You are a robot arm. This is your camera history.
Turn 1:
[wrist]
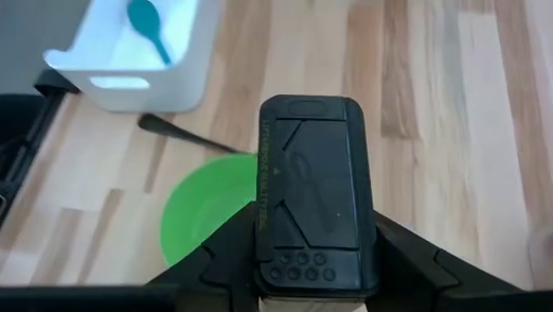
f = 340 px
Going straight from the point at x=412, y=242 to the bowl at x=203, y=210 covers 0.27 meters.
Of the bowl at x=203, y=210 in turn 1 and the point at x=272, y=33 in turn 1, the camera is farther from the point at x=272, y=33 in turn 1.
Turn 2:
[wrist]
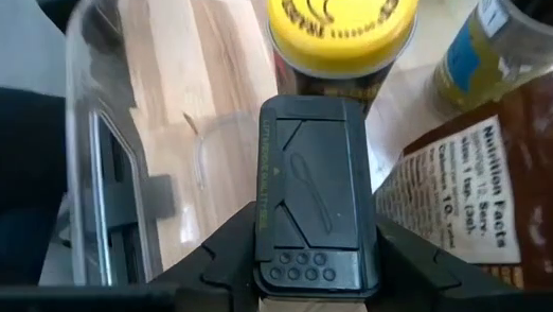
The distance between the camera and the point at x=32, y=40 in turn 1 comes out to 1.63 meters.
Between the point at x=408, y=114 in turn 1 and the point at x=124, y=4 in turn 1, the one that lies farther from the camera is the point at x=124, y=4 in turn 1.
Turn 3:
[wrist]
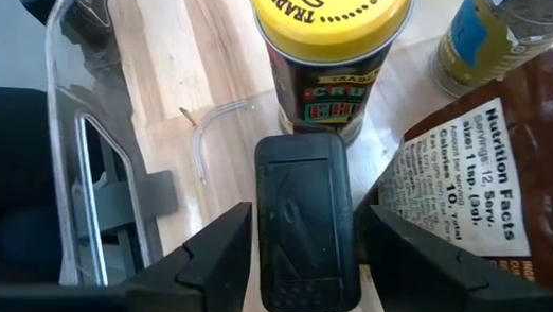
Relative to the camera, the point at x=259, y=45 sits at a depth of 0.23 meters.
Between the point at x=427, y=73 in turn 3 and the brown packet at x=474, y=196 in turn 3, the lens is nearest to the brown packet at x=474, y=196 in turn 3.
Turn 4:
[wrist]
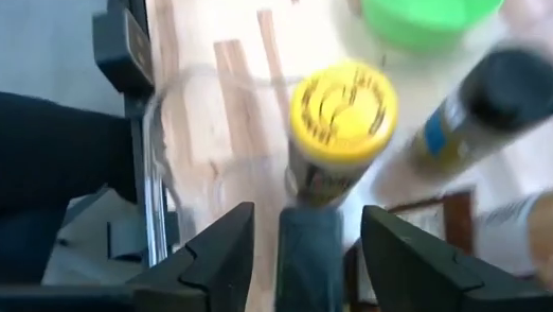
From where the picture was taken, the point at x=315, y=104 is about 0.15 meters away.
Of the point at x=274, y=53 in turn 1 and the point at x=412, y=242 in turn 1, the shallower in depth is the point at x=412, y=242 in turn 1.
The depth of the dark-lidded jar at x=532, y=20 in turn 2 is 0.13 meters.
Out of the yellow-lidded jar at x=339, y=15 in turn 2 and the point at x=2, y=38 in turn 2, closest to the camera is the yellow-lidded jar at x=339, y=15 in turn 2.
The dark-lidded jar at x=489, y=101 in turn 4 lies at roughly 0.17 meters from the camera.
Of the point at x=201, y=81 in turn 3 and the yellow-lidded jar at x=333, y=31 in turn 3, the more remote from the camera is the point at x=201, y=81 in turn 3.
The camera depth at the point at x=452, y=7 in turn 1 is 0.42 meters.
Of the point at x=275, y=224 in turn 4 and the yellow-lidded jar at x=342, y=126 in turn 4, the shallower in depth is the yellow-lidded jar at x=342, y=126 in turn 4.
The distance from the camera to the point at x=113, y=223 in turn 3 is 0.19 meters.
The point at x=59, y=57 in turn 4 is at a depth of 1.26 meters.
